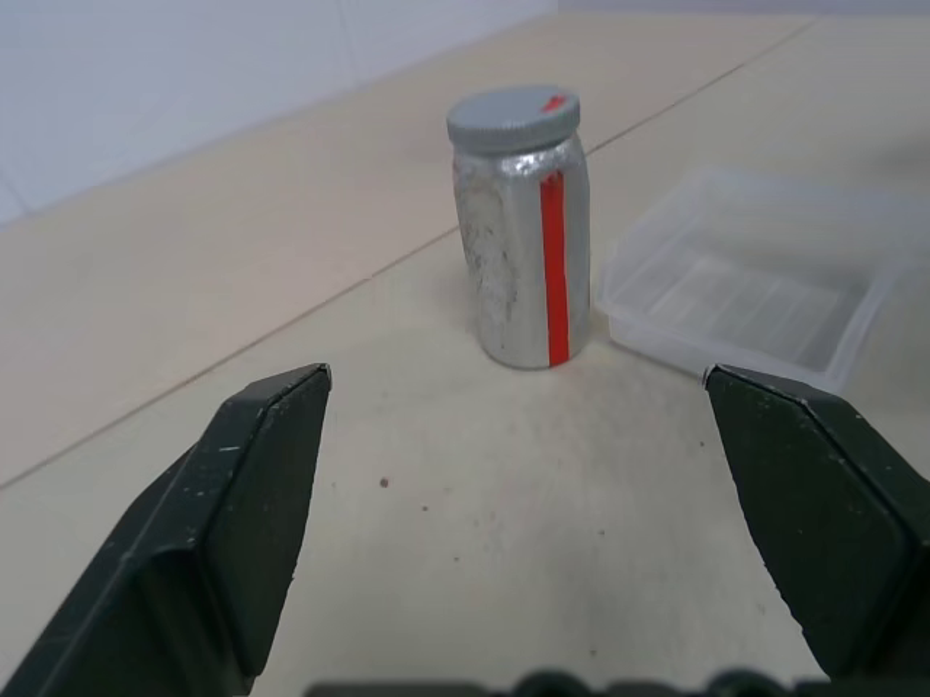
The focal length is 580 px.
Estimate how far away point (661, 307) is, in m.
0.263
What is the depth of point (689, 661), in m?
0.149
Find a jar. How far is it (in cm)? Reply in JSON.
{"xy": [523, 246], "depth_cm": 21.2}
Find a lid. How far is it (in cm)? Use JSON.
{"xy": [512, 116], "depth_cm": 19.4}
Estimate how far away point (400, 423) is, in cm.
23.3
